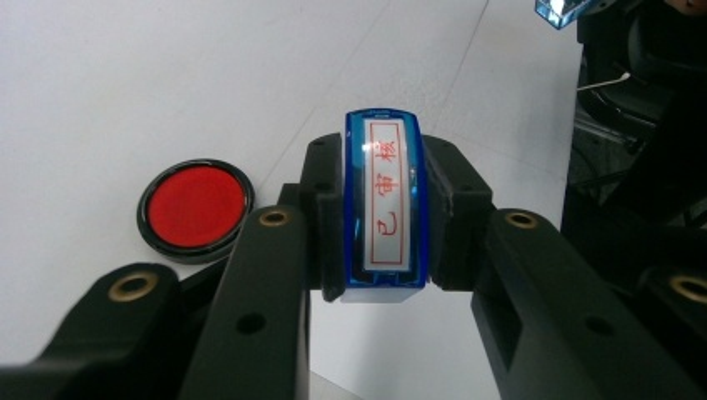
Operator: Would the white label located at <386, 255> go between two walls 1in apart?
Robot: yes
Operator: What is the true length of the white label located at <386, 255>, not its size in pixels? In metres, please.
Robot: Around 0.042m long.
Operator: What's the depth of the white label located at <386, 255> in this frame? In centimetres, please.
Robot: Depth: 9.6cm.
